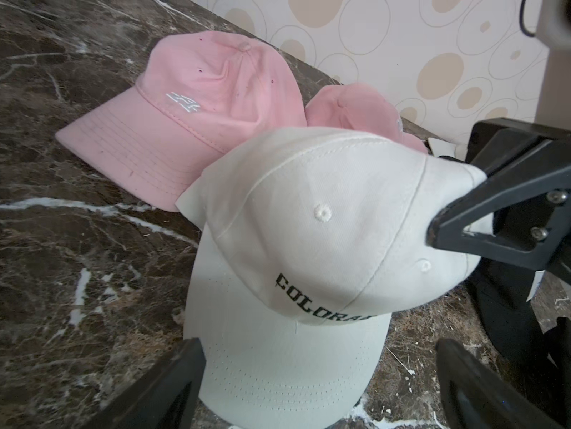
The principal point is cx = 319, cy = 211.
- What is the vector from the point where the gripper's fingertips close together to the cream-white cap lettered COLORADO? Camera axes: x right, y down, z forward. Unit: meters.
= -0.002, -0.053, 0.015
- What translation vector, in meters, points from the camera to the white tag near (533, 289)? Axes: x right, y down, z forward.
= 0.339, 0.112, 0.376
